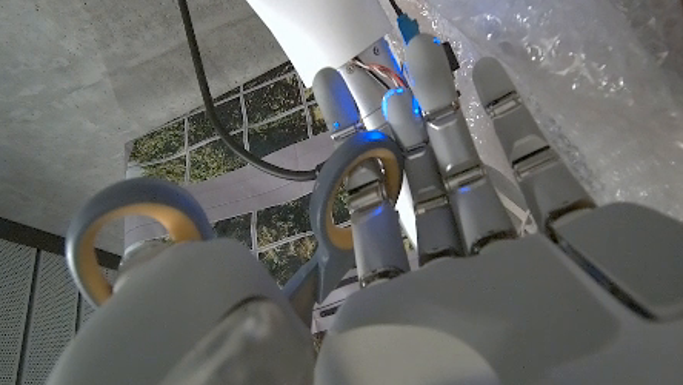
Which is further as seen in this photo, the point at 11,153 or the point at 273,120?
the point at 11,153

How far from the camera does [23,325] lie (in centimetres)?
143.7

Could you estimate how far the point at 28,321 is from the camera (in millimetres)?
1455

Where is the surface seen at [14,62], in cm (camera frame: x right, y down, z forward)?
(-87.6, -32.7, 99.2)

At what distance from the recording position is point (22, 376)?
137.7 centimetres

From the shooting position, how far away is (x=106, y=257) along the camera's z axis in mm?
1823

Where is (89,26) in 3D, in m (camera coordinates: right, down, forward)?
(-0.666, -0.410, 0.958)

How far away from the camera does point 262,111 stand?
110.2cm

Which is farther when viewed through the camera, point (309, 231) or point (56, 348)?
point (56, 348)

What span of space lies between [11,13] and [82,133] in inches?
16.43

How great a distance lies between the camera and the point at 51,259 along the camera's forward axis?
1.62 meters

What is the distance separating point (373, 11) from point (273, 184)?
2.620 ft

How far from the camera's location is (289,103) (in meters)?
1.08

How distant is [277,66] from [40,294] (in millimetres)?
1305

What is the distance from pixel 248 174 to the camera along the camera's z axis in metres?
1.02

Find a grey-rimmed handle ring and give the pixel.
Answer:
[353, 187]

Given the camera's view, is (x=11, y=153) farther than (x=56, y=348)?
No

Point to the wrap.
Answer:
(548, 25)

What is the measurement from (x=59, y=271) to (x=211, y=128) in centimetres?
106.8
